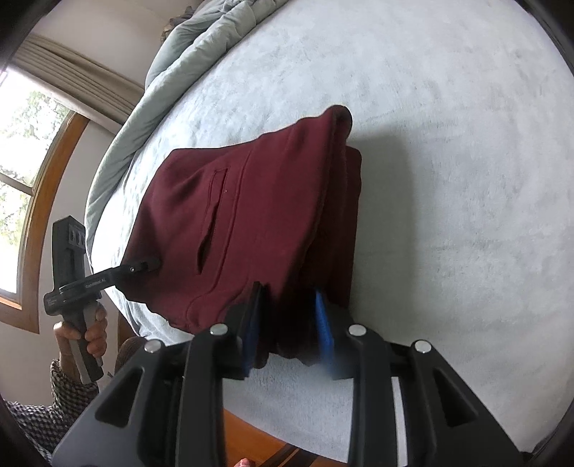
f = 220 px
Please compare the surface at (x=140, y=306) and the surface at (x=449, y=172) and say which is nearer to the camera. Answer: The surface at (x=449, y=172)
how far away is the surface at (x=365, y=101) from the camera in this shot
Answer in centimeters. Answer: 21.3cm
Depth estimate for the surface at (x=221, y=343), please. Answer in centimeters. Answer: 7.0cm
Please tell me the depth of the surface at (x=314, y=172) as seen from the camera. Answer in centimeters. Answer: 13.3cm
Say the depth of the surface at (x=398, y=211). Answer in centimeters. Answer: 15.4cm
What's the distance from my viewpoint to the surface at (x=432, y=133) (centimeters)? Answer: 15.3cm
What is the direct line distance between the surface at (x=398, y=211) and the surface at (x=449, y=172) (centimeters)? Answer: 5.7cm
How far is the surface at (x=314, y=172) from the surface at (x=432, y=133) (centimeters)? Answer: 12.7cm
